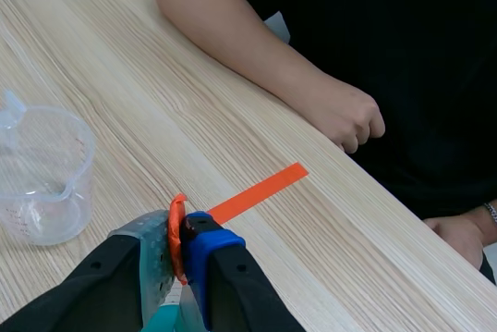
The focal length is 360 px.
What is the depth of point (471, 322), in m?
0.34
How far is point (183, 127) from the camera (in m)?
0.42
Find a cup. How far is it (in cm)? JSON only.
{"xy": [34, 175], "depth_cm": 34.7}
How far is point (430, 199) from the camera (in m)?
0.55
